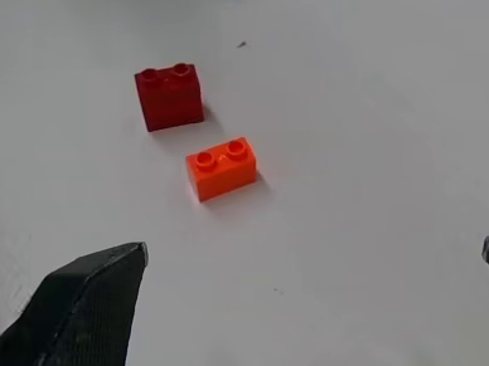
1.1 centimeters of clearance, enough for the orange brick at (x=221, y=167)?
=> Nope.
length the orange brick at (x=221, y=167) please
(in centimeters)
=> About 3.2 centimeters.
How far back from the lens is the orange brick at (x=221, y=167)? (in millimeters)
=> About 236 millimeters.
